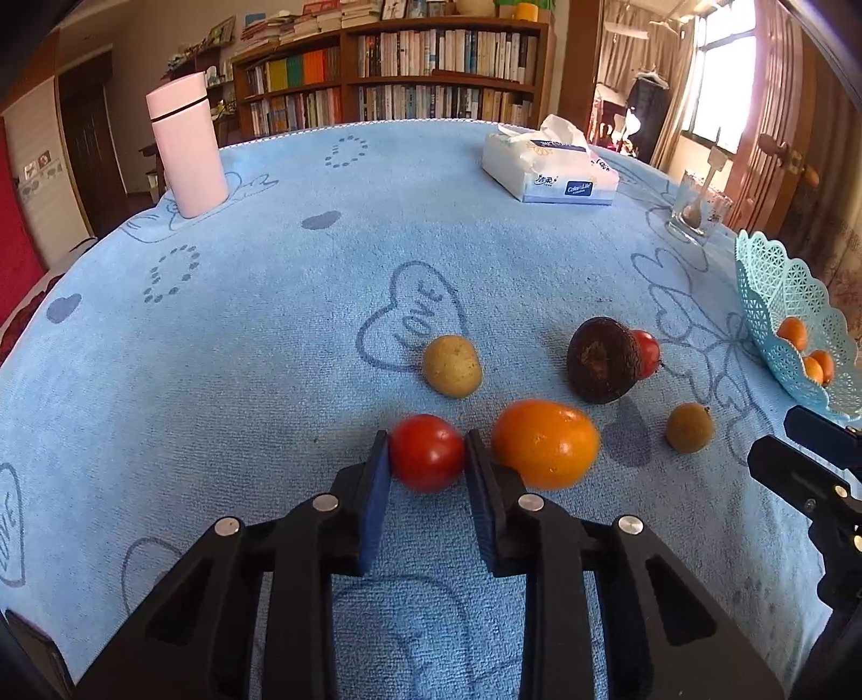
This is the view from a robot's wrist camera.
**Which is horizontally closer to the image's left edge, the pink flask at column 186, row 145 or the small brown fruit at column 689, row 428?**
The pink flask.

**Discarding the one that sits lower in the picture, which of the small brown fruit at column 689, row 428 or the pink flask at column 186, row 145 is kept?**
The pink flask.

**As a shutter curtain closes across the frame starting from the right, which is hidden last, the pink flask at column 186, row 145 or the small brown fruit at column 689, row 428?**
The pink flask.

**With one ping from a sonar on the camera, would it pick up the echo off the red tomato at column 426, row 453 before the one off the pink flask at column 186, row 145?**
Yes.

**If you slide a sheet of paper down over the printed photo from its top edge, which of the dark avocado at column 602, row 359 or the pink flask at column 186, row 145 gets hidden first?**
The pink flask.

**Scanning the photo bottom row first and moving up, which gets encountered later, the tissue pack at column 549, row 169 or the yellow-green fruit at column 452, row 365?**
The tissue pack.

